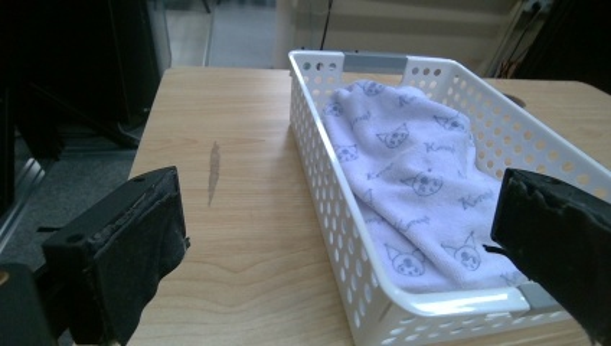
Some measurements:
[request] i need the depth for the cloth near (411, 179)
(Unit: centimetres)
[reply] 22.8 cm.
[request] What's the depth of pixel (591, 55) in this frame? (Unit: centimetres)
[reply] 106.2 cm.
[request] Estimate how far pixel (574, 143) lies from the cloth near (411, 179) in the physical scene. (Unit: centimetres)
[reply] 36.7 cm.
